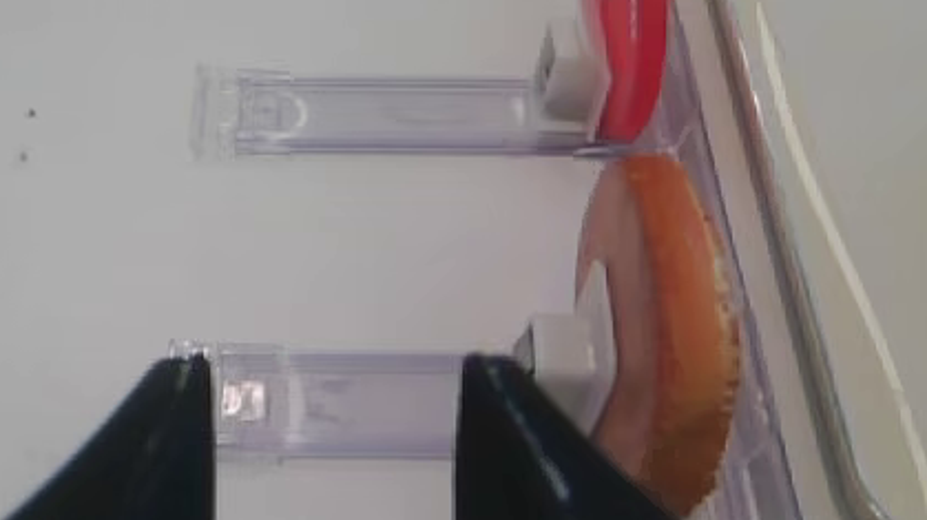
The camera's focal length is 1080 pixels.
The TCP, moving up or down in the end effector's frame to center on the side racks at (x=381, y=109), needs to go 6 cm down.
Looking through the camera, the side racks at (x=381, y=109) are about 40 cm away.
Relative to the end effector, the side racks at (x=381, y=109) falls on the right.
